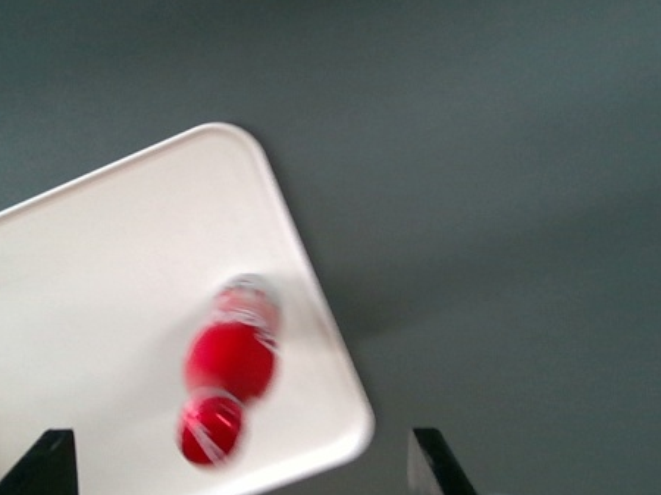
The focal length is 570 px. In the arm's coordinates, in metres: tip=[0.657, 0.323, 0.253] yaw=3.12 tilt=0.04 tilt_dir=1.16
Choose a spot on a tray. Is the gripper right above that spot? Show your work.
Tray: pixel (62, 331)
Going straight down, the gripper lands at: (265, 261)
Offset right in the image ≈ -0.152 m
Offset up in the image ≈ -0.050 m
Image right, in the arm's axes = (cos(yaw), sin(yaw)) = (cos(3.12), sin(3.12)) = (-1.000, 0.022)
Image up, in the arm's axes = (-sin(yaw), cos(yaw)) = (-0.022, -1.000)
Move = offset right * image right + offset up * image up = -0.152 * (-1.000, 0.022) + (-0.050) * (-0.022, -1.000) = (0.153, 0.047) m
Target = tip + move = (0.657, 0.323) + (0.153, 0.047) = (0.810, 0.370) m
Distance to move = sqrt(0.153^2 + 0.047^2) = 0.160 m
Lined up (within 0.02 m)? 0.160 >= 0.02, so no
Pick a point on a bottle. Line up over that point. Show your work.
Bottle: pixel (231, 362)
Going straight down, the gripper lands at: (265, 261)
Offset right in the image ≈ -0.014 m
Offset up in the image ≈ -0.023 m
Image right, in the arm's axes = (cos(yaw), sin(yaw)) = (cos(3.12), sin(3.12)) = (-1.000, 0.022)
Image up, in the arm's axes = (-sin(yaw), cos(yaw)) = (-0.022, -1.000)
Move = offset right * image right + offset up * image up = -0.014 * (-1.000, 0.022) + (-0.023) * (-0.022, -1.000) = (0.015, 0.023) m
Target = tip + move = (0.657, 0.323) + (0.015, 0.023) = (0.672, 0.346) m
Distance to move = sqrt(0.015^2 + 0.023^2) = 0.027 m
Lined up already (within 0.02 m)? 0.027 >= 0.02, so no
